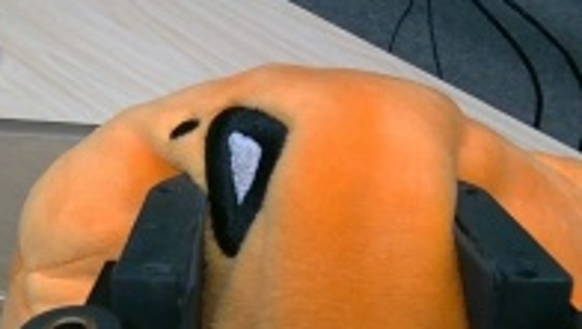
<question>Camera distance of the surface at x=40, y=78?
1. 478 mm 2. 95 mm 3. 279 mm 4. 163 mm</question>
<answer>1</answer>
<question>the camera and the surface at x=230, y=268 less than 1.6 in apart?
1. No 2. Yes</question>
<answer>1</answer>
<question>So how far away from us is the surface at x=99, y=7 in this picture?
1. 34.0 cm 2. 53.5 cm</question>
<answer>2</answer>
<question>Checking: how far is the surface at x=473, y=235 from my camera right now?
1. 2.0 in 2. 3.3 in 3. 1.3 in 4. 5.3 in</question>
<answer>2</answer>
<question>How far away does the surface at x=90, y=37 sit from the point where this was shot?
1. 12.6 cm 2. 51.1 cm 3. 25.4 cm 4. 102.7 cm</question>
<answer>2</answer>
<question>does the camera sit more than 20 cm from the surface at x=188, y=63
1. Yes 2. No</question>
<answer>1</answer>
